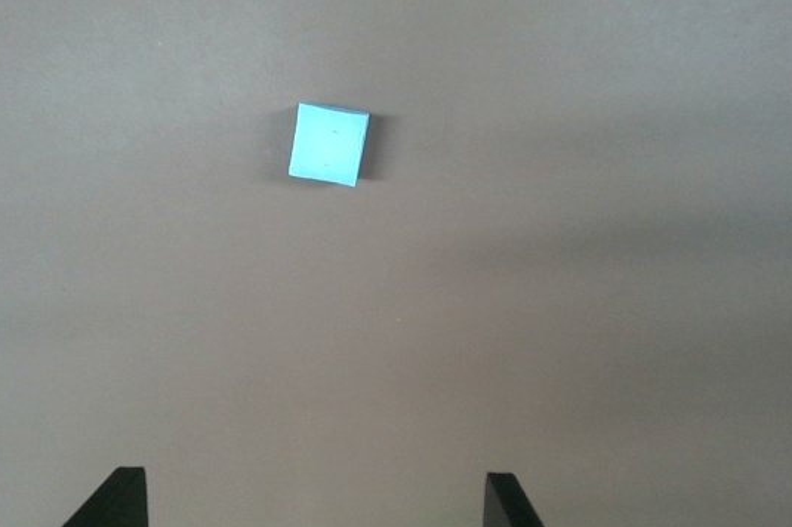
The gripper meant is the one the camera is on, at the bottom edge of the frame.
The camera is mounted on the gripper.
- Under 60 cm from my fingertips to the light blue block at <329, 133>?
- yes
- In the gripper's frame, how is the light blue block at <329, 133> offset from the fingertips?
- 1.0 cm to the left, 16.4 cm up, 33.6 cm forward
